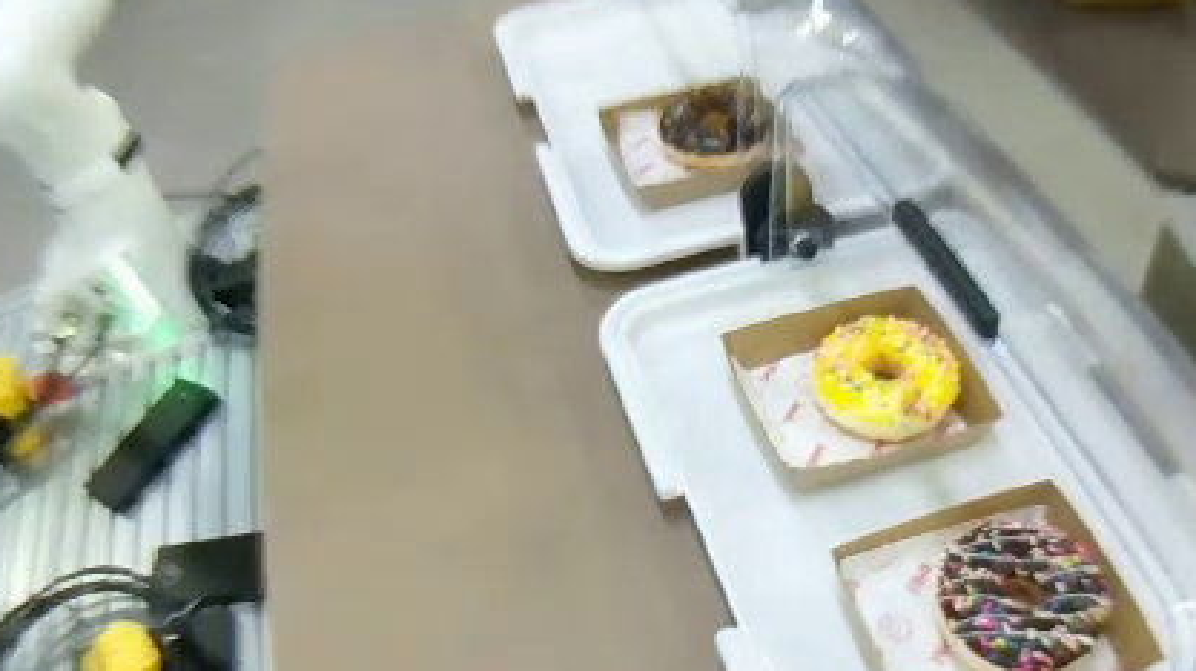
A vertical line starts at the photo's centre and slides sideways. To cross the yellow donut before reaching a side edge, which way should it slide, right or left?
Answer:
Right.
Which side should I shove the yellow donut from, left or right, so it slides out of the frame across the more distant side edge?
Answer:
Right.
